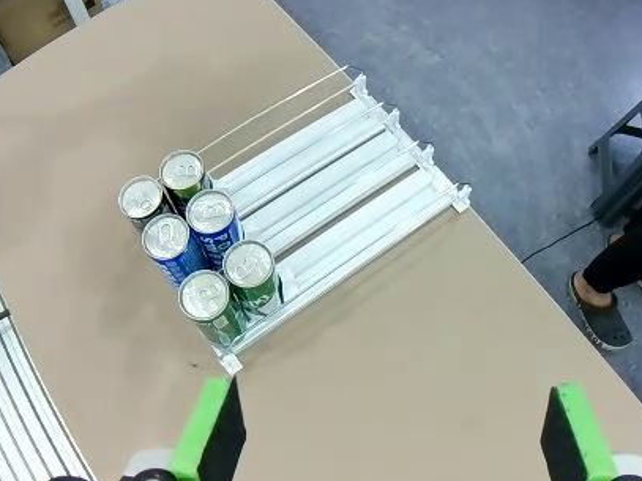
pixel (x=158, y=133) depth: 80 cm
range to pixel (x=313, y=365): 67 cm
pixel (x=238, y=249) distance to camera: 57 cm
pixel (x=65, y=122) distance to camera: 82 cm
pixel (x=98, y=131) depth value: 81 cm
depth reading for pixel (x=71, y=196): 76 cm
